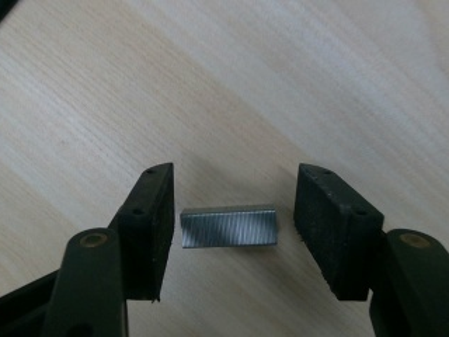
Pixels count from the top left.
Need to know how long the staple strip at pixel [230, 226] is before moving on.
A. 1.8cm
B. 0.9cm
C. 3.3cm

C

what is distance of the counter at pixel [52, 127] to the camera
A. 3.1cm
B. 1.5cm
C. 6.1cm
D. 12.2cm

D

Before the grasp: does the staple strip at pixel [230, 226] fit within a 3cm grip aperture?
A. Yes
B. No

A

